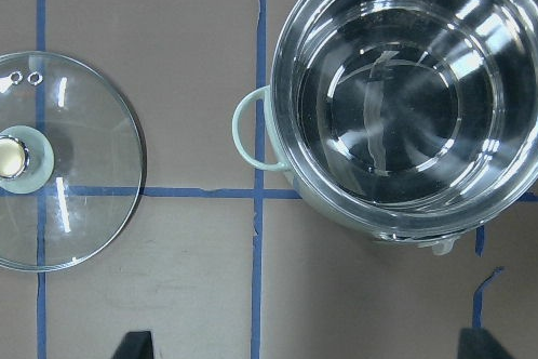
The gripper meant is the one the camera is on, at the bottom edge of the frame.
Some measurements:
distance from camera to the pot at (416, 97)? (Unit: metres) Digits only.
0.493
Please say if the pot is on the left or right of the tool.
right
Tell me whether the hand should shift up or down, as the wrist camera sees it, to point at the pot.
up
